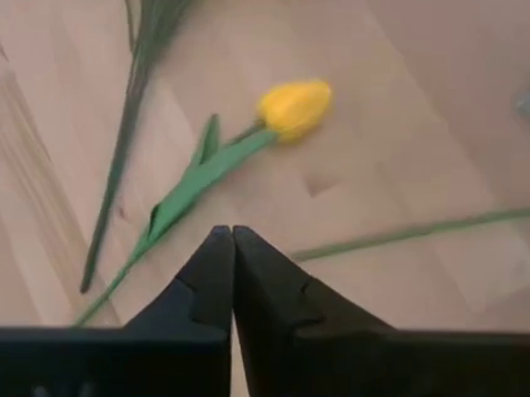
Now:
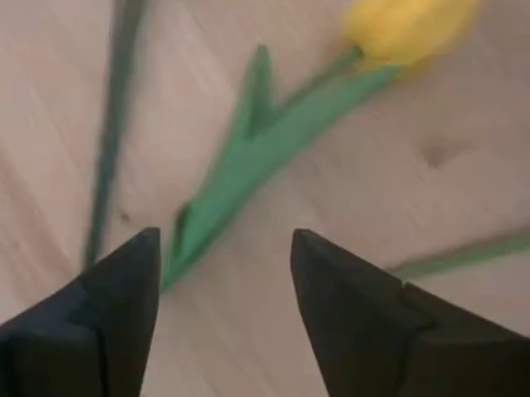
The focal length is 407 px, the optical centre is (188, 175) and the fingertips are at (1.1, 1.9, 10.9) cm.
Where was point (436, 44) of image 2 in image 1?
[302, 121]
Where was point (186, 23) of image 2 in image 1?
[170, 98]
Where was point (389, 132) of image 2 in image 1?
[286, 168]
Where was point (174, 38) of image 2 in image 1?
[162, 106]
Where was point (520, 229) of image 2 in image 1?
[365, 234]
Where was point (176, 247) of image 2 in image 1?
[151, 231]
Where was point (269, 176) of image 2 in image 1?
[212, 190]
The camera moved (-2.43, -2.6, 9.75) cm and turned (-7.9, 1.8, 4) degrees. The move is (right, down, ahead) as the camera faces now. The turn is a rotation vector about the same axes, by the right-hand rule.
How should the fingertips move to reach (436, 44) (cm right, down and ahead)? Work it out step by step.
Match in image 1: (302, 121)
Lens distortion: small
Without the rotation = (302, 121) rotated by (7.9, -1.8, -4) degrees = (285, 56)
Shift in x = 285 − 436 = -151 px
Pixels from centre = 285 − 188 = 97 px
Depth = (focal length × move right − pixels from centre × move ahead) / shift = (407 × (-2.43) − 97 × 9.75) / (-151) = (-989.01 − 945.75) / (-151) = -1934.76 / (-151) = 12.8 cm
Right of the camera = (x − centre x) × depth / focal length = (436 − 188) × 12.8 / 407 = 7.8 cm
Down from the camera = (y − centre y) × depth / focal length = (44 − 175) × 12.8 / 407 = -4.1 cm
From the fingertips = (right, down, depth) − fingertips = (7.8, -4.1, 12.8) − (1.1, 1.9, 10.9) = (6.7, -6.0, 1.9) cm
Is that point where the fingertips would close? no
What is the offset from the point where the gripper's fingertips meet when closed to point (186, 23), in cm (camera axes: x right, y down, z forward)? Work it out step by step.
Match in image 1: (170, 98)
Lens distortion: small
Without the rotation = (170, 98) rotated by (7.9, -1.8, -4) degrees = (149, 40)
Shift in x = 149 − 186 = -37 px
Pixels from centre = 149 − 188 = -39 px
Depth = (focal length × move right − pixels from centre × move ahead) / shift = (407 × (-2.43) − (-39) × 9.75) / (-37) = (-989.01 − (-380.25)) / (-37) = -608.76 / (-37) = 16.5 cm
Right of the camera = (x − centre x) × depth / focal length = (186 − 188) × 16.5 / 407 = -0.1 cm
Down from the camera = (y − centre y) × depth / focal length = (23 − 175) × 16.5 / 407 = -6.2 cm
From the fingertips = (right, down, depth) − fingertips = (-0.1, -6.2, 16.5) − (1.1, 1.9, 10.9) = (-1.2, -8.1, 5.6) cm
Is that point where the fingertips would close? no
